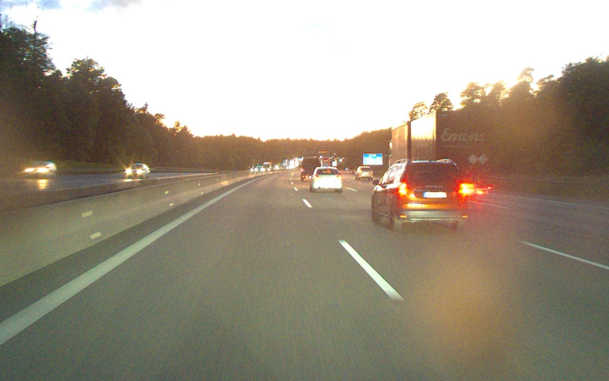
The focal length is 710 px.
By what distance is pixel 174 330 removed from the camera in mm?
6659

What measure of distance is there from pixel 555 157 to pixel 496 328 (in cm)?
7850

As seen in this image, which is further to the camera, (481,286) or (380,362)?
(481,286)

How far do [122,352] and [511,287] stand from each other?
5.38 meters

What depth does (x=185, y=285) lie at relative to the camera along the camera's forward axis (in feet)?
29.7

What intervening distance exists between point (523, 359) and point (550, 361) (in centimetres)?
21

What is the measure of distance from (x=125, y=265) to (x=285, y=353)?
5418mm

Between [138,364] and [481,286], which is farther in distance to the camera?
[481,286]

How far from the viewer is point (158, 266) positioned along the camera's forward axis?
10.6m

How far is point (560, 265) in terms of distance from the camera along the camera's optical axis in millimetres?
11390

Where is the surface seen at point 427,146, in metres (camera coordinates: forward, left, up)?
(35.24, -6.06, 2.07)

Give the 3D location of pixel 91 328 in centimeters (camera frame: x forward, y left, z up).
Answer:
(667, 200, -124)

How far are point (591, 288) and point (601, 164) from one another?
55.7 metres

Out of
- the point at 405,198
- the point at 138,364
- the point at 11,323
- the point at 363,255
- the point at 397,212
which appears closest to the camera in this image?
the point at 138,364

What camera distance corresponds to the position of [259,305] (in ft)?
25.8

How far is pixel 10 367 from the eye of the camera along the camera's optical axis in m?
5.36

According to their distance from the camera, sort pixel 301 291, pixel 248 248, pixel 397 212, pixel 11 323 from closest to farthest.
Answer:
pixel 11 323
pixel 301 291
pixel 248 248
pixel 397 212

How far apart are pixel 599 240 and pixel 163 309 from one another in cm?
1079

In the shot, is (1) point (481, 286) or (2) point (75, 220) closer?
(1) point (481, 286)

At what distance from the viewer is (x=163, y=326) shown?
686 centimetres

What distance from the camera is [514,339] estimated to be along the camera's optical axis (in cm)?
659

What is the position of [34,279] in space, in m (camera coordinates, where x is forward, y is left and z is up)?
(9.42, 3.60, -1.13)

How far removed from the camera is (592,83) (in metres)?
73.7
